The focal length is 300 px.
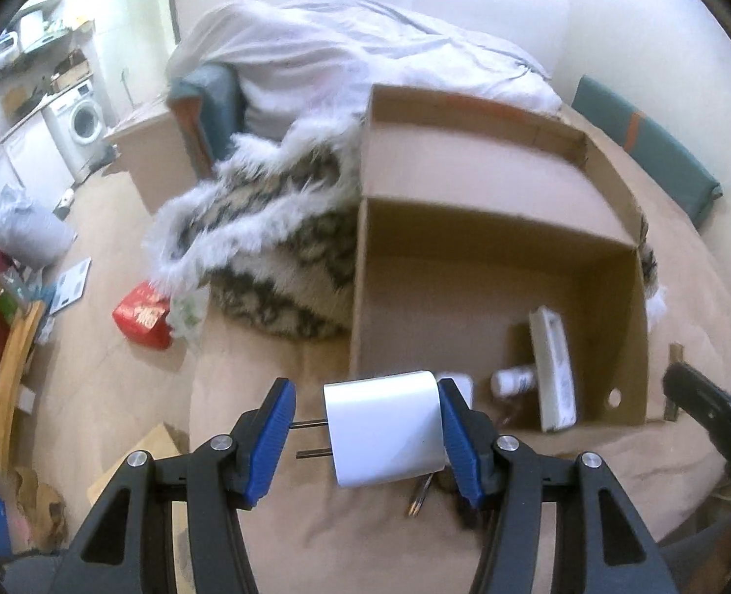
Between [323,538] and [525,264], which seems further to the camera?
[525,264]

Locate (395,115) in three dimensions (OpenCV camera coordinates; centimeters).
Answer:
(3.5, -21.3, 30.8)

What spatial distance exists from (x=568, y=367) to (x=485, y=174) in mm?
209

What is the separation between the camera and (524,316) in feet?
0.968

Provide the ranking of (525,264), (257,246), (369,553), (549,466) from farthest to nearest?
(525,264), (257,246), (369,553), (549,466)

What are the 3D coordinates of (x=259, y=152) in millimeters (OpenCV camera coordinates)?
(-122, -168, 306)

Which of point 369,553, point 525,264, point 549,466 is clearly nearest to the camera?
point 549,466

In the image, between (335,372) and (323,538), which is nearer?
(323,538)

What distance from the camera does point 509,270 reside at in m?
0.307

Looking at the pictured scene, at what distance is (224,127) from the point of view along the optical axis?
39.9 cm

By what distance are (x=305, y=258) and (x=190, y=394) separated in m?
0.664

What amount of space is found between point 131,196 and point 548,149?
1.913m

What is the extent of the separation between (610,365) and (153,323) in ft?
3.256

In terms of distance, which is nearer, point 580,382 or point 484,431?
point 484,431

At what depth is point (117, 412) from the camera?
0.637m

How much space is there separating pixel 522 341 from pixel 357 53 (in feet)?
1.634

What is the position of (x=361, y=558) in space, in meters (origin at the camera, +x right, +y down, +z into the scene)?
(-0.003, 0.223, 0.186)

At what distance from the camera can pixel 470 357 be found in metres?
0.284

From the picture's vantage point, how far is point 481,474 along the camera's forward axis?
64mm

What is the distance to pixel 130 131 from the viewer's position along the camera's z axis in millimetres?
519

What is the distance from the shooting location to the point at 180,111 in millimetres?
329

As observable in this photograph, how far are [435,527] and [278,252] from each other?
292 mm

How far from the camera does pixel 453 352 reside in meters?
0.286
